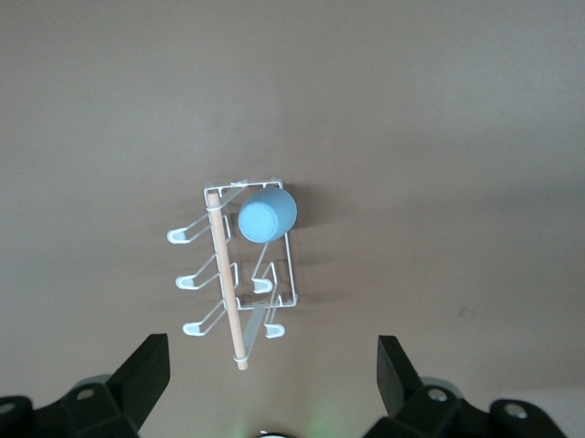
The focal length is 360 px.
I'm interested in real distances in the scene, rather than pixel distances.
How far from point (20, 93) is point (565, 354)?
1059 millimetres

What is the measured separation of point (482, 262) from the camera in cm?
60.5

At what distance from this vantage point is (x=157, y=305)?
678mm

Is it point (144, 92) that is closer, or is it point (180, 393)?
point (144, 92)

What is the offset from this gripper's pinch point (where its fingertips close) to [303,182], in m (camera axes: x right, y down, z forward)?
(0.023, -0.129, 0.431)

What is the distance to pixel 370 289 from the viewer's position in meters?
0.635

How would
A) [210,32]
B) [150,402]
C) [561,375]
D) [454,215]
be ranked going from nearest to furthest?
[150,402]
[210,32]
[454,215]
[561,375]

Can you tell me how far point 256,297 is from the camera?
65.5 cm

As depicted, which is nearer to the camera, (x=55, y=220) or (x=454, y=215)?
(x=454, y=215)

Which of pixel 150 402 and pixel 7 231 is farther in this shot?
pixel 7 231

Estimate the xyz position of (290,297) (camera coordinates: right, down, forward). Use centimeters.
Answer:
(-0.9, 13.6, 65.0)

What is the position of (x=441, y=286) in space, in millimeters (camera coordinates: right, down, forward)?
(257, 111, 622)

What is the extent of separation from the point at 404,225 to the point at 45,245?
0.662 m

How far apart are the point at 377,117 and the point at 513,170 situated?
235 millimetres

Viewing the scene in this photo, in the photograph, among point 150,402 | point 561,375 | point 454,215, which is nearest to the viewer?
point 150,402

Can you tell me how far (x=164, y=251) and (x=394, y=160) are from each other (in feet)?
1.426

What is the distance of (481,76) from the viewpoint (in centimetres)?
53.3

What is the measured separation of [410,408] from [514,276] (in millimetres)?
614

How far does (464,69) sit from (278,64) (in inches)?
11.20

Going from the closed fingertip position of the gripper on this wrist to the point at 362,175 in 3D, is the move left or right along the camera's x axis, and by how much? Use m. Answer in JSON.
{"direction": "right", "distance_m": 0.121}

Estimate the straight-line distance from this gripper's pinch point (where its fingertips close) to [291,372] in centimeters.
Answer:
57.6

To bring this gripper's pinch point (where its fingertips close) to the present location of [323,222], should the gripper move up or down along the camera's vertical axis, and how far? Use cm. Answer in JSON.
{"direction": "up", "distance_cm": 6.3}

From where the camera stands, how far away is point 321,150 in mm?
579

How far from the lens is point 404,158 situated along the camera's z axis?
0.572 metres

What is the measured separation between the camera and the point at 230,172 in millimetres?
601

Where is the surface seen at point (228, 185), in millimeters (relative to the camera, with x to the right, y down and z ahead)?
(-113, -64, 606)

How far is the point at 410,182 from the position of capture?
1.907ft
